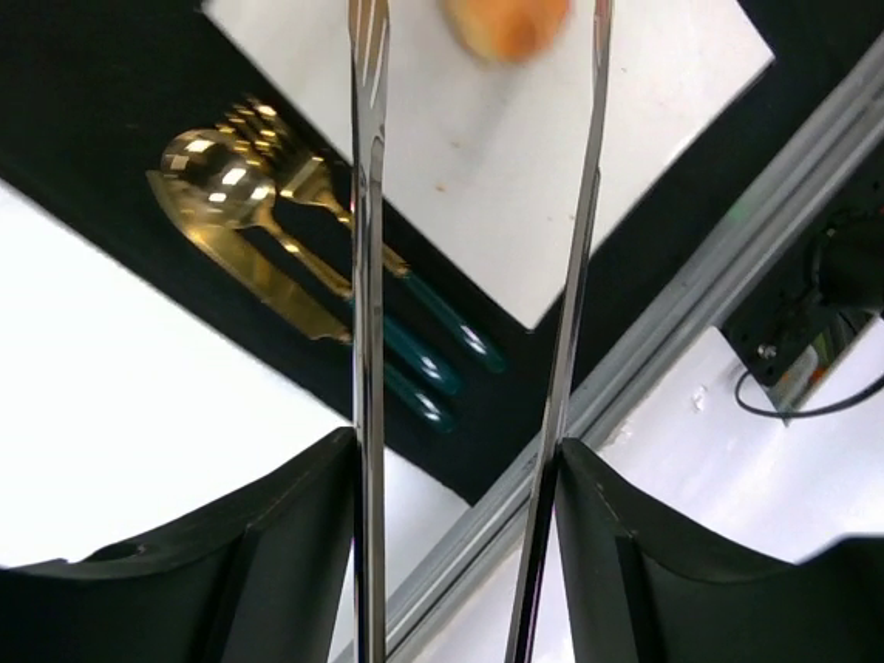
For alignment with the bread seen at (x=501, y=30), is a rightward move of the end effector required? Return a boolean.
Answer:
true
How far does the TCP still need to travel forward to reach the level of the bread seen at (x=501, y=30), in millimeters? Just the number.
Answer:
203
